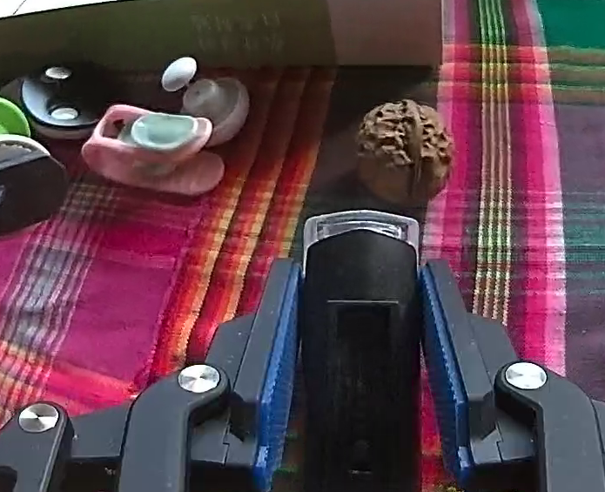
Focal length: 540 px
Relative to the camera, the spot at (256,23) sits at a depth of 172 mm.
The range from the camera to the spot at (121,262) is 161 mm.
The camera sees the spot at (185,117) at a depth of 156 mm.
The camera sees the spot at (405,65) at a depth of 177 mm.
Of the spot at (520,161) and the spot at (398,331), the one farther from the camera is the spot at (520,161).
